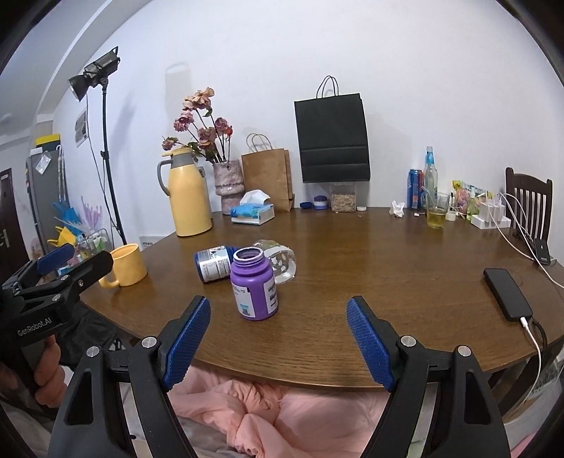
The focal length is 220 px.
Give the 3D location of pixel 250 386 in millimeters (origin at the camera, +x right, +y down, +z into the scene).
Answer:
(-47, 251, 303)

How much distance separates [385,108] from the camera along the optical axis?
2.218 ft

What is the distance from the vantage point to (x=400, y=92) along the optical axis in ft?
2.044

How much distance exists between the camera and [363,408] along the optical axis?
0.196m

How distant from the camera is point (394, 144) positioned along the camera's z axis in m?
0.725

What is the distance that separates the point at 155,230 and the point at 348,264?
1.286 meters

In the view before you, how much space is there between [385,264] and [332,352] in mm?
254

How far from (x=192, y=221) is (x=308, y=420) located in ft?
2.198

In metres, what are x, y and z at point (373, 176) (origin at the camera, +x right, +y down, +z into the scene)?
(0.389, -0.254, 0.807)

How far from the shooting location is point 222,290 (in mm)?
393

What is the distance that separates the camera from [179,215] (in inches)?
27.29

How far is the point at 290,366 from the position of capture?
8.78 inches

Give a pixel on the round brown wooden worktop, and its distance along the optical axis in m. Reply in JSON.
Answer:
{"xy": [371, 282], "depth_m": 0.362}

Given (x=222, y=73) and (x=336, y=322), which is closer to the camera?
(x=336, y=322)

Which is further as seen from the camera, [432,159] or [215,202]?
[215,202]

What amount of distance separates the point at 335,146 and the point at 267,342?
0.666m

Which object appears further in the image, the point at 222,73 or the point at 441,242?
the point at 222,73

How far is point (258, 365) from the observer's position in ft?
0.746
